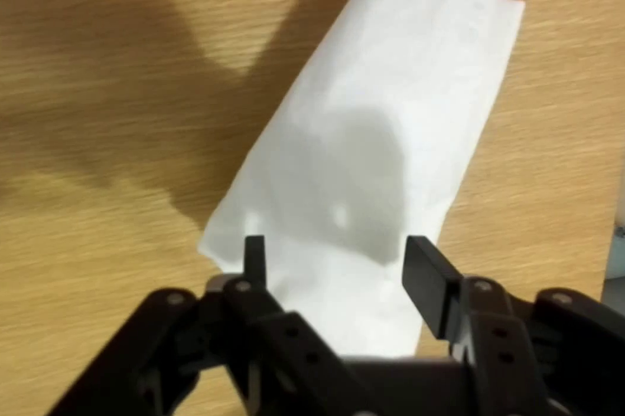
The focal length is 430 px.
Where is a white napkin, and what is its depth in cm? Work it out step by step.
Location: (347, 182)
Edge pixels: (267, 125), (458, 187)
Apparent size = √((458 − 267)² + (187 − 125)²) = 201 px
True size ≈ 8.9 cm
Distance = focal length × true size / apparent size = 430 × 8.9 / 201 = 19.0 cm
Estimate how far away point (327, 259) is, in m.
0.186
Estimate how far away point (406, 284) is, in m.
0.165
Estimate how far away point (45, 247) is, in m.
0.207
